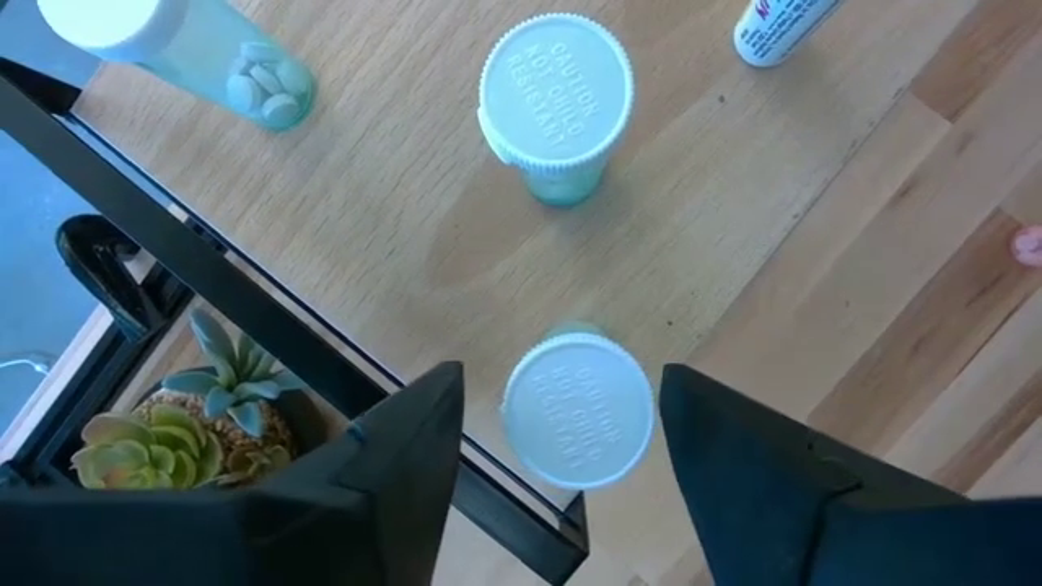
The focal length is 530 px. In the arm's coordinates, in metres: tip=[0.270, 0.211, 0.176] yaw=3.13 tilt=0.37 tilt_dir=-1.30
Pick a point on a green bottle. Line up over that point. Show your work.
Green bottle: at (578, 412)
Where the gripper would land: (573, 389)
Offset right in the picture: about 0.001 m
Offset up in the picture: about -0.001 m
Picture right, in the arm's axes = (cos(yaw), sin(yaw)) = (cos(3.13), sin(3.13)) = (-1.000, 0.012)
Picture up, in the arm's axes = (-sin(yaw), cos(yaw)) = (-0.012, -1.000)
Move = offset right * picture right + offset up * picture up = 0.001 * (-1.000, 0.012) + (-0.001) * (-0.012, -1.000) = (-0.001, 0.001) m
Goal = tip + move = (0.270, 0.211) + (-0.001, 0.001) = (0.269, 0.212) m
Distance to move = sqrt((-0.001)^2 + 0.001^2) = 0.001 m
Lined up before the move (within 0.02 m)? 0.001 < 0.02, so yes
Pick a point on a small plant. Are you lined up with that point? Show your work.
Small plant: at (181, 430)
Where the gripper would land: (573, 389)
Offset right in the picture: about -0.182 m
Offset up in the picture: about -0.041 m
Picture right, in the arm's axes = (cos(yaw), sin(yaw)) = (cos(3.13), sin(3.13)) = (-1.000, 0.012)
Picture up, in the arm's axes = (-sin(yaw), cos(yaw)) = (-0.012, -1.000)
Move = offset right * picture right + offset up * picture up = -0.182 * (-1.000, 0.012) + (-0.041) * (-0.012, -1.000) = (0.182, 0.039) m
Goal = tip + move = (0.270, 0.211) + (0.182, 0.039) = (0.452, 0.250) m
Distance to move = sqrt(0.182^2 + 0.039^2) = 0.186 m
Lined up (within 0.02 m)? 0.186 >= 0.02, so no
